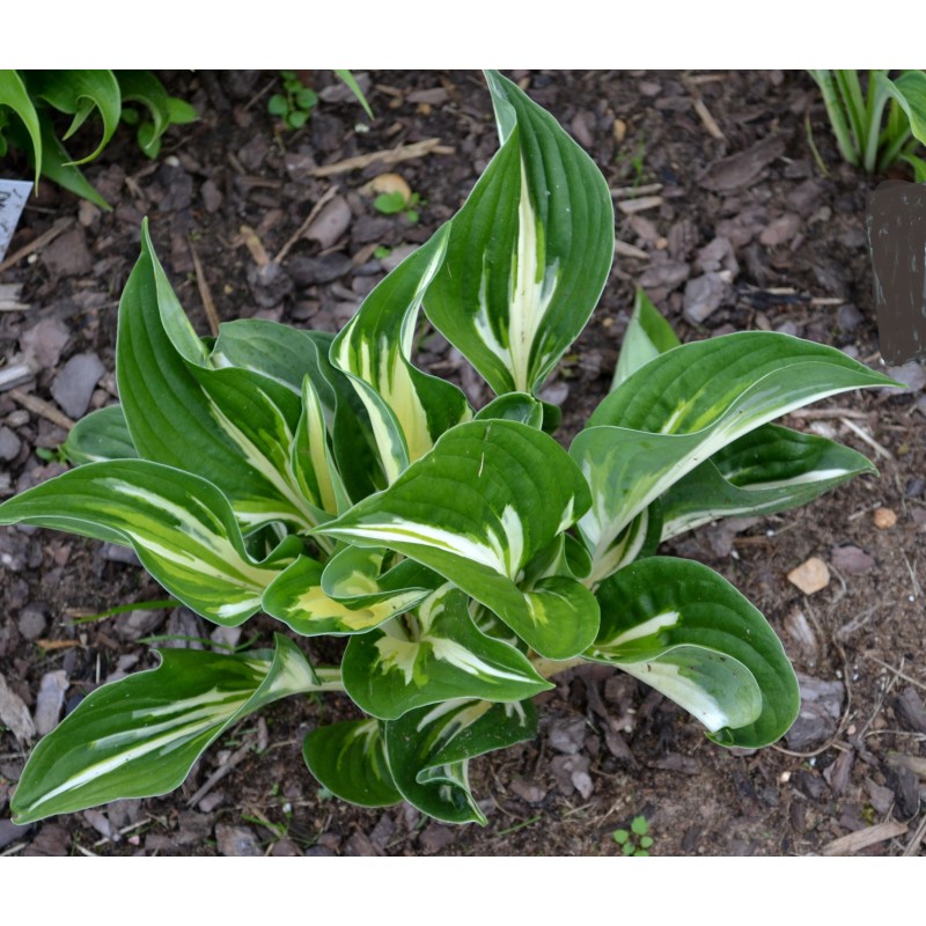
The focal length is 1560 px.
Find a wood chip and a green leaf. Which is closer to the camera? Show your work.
Wood chip: pixel (864, 838), depth ~ 82.2 cm
Green leaf: pixel (695, 418), depth ~ 73.1 cm
Comparison: 73.1 < 82.2
Closer: green leaf
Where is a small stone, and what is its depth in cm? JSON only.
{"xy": [816, 713], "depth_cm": 84.3}
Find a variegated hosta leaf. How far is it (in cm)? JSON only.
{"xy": [524, 249], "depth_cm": 79.2}
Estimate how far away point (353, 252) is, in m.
0.96
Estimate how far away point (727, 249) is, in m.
0.95
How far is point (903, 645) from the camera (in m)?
0.86
